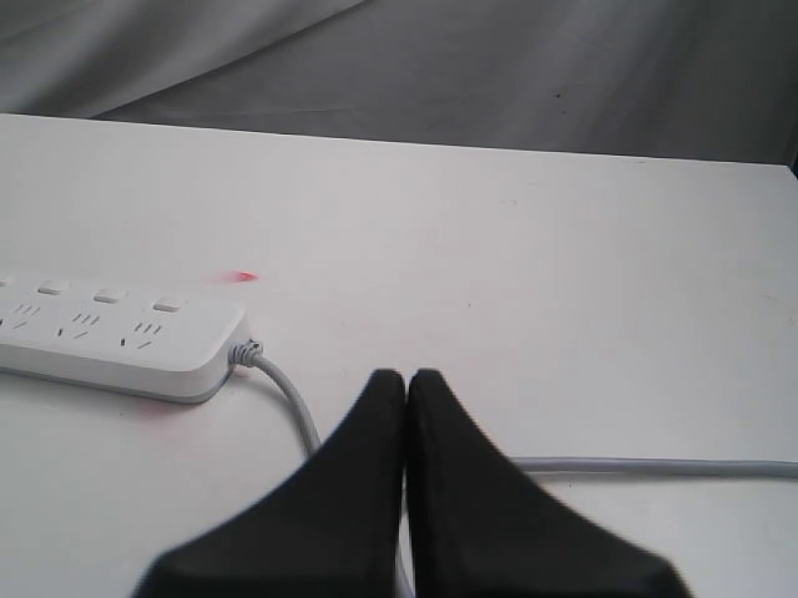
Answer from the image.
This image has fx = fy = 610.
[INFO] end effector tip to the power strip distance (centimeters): 27.3
